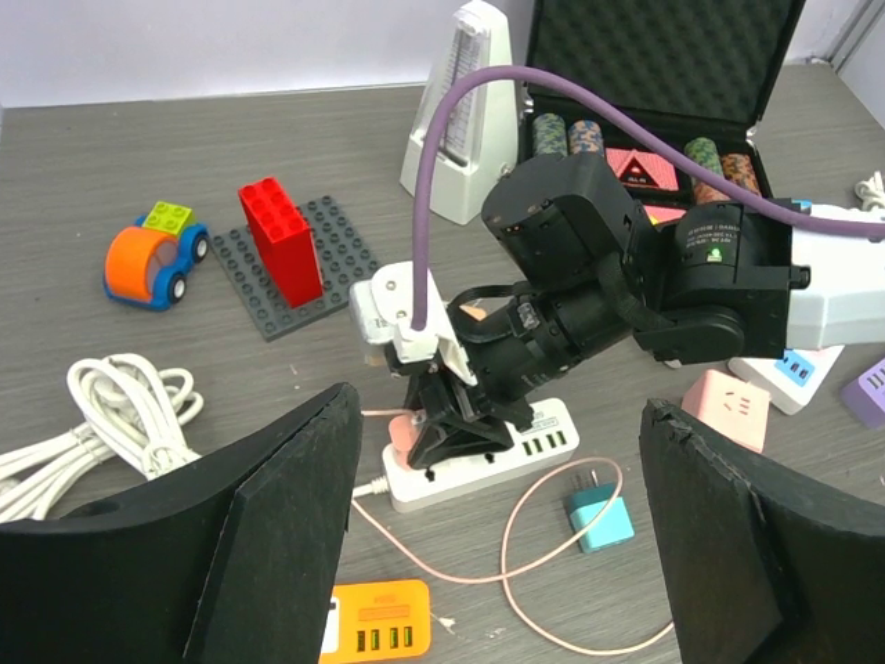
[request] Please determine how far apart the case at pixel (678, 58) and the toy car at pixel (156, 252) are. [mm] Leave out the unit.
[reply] 591
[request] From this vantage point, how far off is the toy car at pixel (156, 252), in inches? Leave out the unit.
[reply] 20.0
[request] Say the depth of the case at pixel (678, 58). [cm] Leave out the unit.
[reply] 69.8
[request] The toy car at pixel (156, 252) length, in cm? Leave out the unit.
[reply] 9.8
